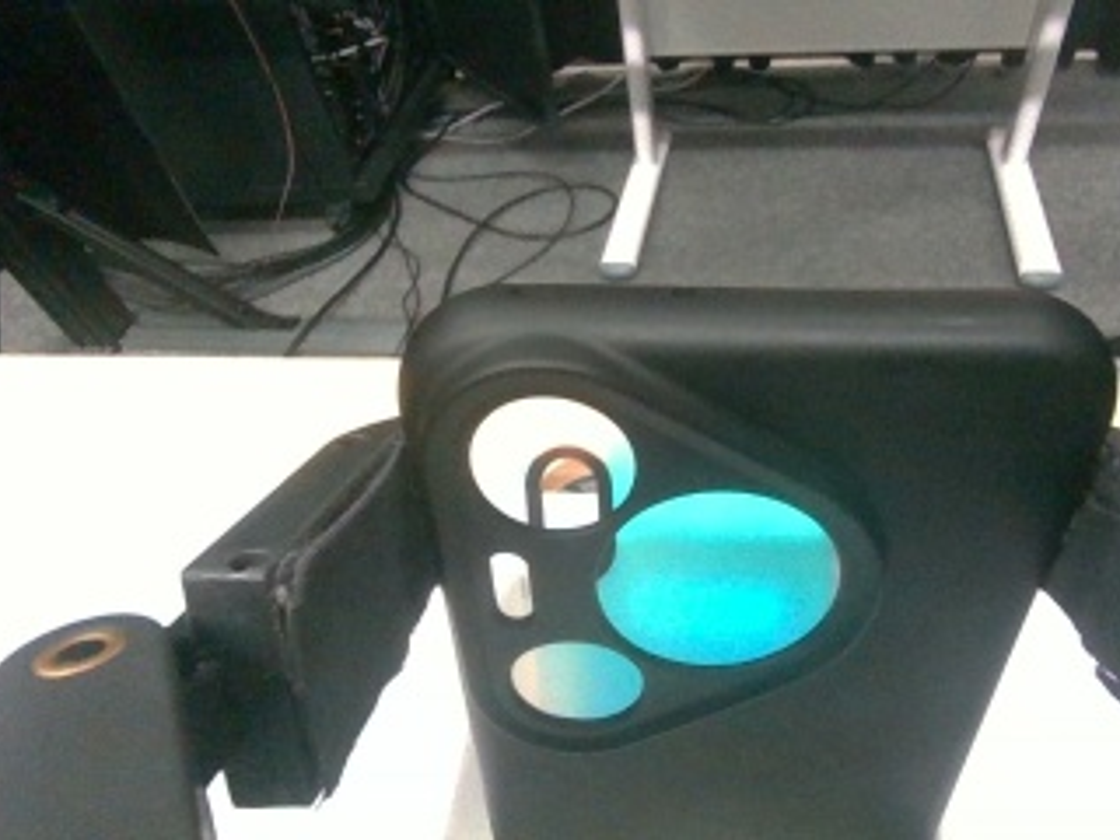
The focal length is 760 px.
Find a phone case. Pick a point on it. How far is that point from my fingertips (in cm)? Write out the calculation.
Where the fingertips would meet: pixel (720, 463), depth ≈ 11.2 cm
Phone case: pixel (761, 579), depth ≈ 8.9 cm
Ahead = object depth - fingertip depth = 8.9 - 11.2 = -2.3 cm
Right of the fingertips ≈ 0.3 cm
Down from the fingertips ≈ 1.2 cm
Straight-line distance = sqrt(ahead^2 + right^2 + down^2) = sqrt((-2.3)^2 + 0.3^2 + 1.2^2) = 2.6 cm
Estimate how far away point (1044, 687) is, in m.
0.255
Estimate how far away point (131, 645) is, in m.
0.063
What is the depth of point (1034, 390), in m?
0.078
